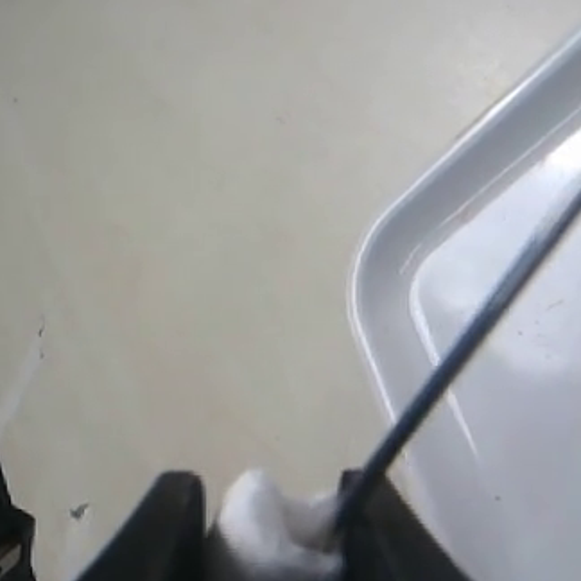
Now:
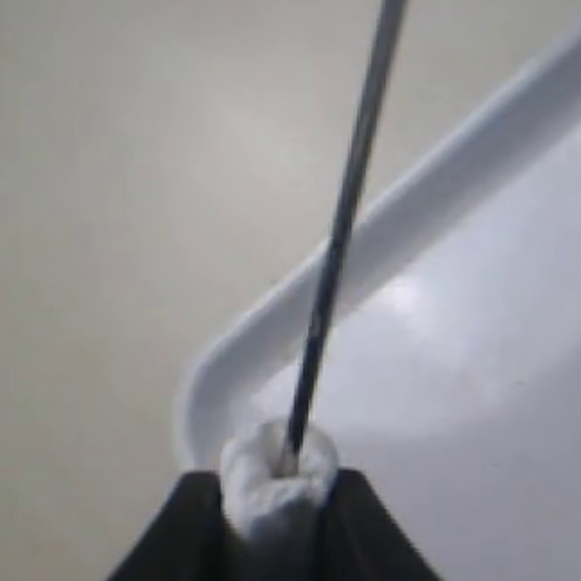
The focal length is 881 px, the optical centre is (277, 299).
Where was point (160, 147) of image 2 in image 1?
[352, 23]
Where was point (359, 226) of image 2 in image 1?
[541, 79]
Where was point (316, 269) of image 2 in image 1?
[495, 124]
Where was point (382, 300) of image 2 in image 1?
[566, 152]
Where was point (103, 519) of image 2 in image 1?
[278, 386]
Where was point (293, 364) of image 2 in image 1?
[469, 224]
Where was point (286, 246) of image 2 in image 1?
[469, 107]
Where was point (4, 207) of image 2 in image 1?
[207, 99]
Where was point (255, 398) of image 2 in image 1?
[429, 262]
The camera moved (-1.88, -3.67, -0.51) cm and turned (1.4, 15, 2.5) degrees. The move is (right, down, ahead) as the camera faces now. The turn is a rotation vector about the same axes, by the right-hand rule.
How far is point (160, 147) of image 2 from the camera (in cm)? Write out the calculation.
Same point in image 1: (352, 23)
Lens distortion: small
Corrected for the turn = (352, 23) rotated by (-1.4, -15, -2.5) degrees = (108, 45)
Shift in y = 45 − 147 = -102 px
Pixels from centre = 45 − 299 = -254 px
Depth = (focal length × move down − pixels from centre × move ahead) ÷ shift = (881 × (-3.67) − (-254) × (-0.51)) ÷ (-102) = (-3233.27 − 129.54) ÷ (-102) = -3362.81 ÷ (-102) = 33.0 cm
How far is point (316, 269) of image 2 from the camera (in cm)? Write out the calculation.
Same point in image 1: (495, 124)
Lens distortion: small
Corrected for the turn = (495, 124) rotated by (-1.4, -15, -2.5) degrees = (253, 147)
Shift in y = 147 − 269 = -122 px
Pixels from centre = 147 − 299 = -152 px
Depth = (focal length × move down − pixels from centre × move ahead) ÷ shift = (881 × (-3.67) − (-152) × (-0.51)) ÷ (-122) = (-3233.27 − 77.52) ÷ (-122) = -3310.79 ÷ (-122) = 27.1 cm
